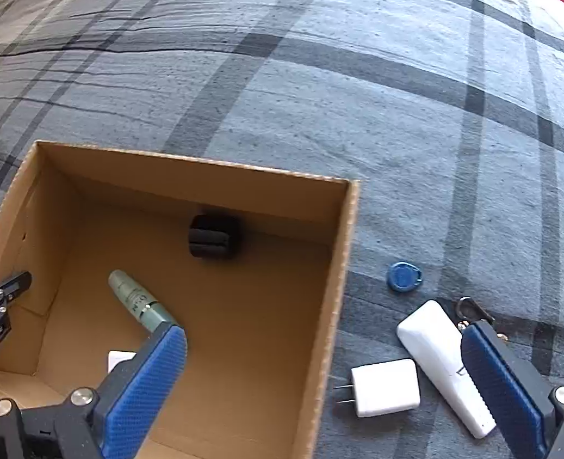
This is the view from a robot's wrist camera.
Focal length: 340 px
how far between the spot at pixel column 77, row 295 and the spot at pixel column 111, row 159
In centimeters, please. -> 16.0 centimeters.
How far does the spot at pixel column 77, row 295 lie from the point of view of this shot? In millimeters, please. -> 302 millimeters.
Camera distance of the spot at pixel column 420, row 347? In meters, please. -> 0.254 meters.
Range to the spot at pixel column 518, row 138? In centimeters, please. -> 34.1 centimeters.
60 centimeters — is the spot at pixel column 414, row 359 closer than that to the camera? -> Yes.
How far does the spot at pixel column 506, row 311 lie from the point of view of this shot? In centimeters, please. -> 26.2 centimeters.
